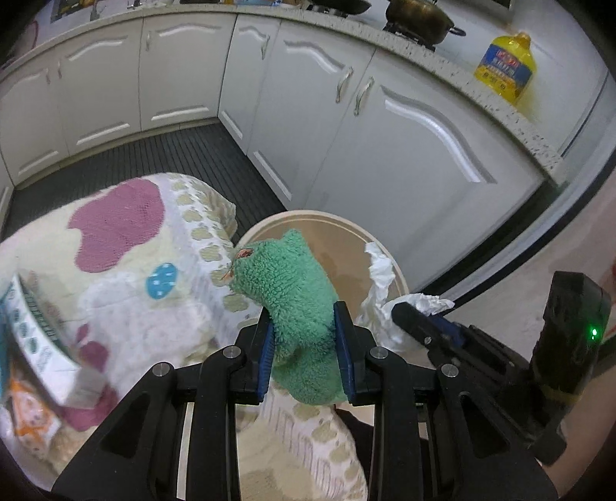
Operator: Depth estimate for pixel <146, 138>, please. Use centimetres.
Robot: 98.4 cm
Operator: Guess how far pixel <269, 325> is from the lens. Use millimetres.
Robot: 98 mm
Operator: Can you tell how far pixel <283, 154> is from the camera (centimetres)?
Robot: 79.9 cm
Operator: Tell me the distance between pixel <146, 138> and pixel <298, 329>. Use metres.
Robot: 1.407 m
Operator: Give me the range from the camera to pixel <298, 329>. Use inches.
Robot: 3.9 in
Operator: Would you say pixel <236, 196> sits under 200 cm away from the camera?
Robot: Yes
